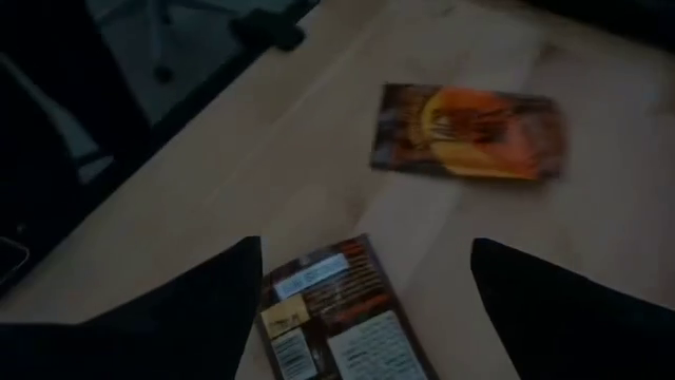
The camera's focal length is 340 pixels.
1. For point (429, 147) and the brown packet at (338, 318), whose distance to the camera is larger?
That would be point (429, 147).
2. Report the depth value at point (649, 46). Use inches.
Somewhere near 11.8 in.
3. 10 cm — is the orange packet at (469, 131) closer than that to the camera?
No
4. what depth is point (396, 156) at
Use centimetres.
The depth is 24.1 cm.
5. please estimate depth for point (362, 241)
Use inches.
Roughly 8.3 in from the viewpoint.
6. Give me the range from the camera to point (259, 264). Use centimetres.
Close to 10.4 cm.
